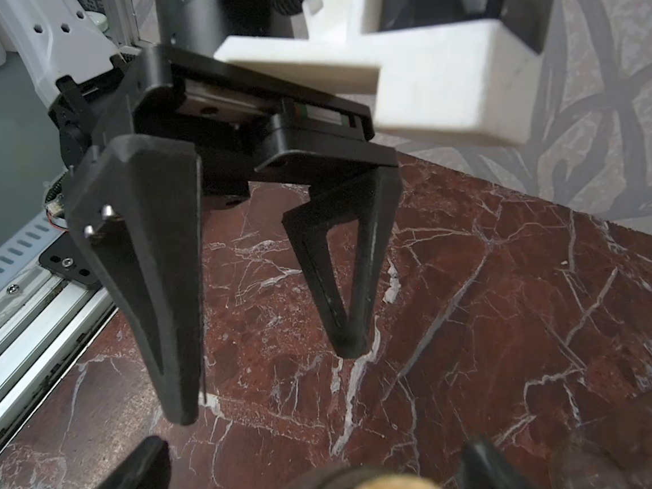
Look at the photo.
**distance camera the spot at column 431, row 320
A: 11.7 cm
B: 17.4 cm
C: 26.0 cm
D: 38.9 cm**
D

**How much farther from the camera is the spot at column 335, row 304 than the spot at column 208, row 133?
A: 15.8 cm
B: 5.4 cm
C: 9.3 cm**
B

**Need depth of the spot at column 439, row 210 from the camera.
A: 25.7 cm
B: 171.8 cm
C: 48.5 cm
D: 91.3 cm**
C

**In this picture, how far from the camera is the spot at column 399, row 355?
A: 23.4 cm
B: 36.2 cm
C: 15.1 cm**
B

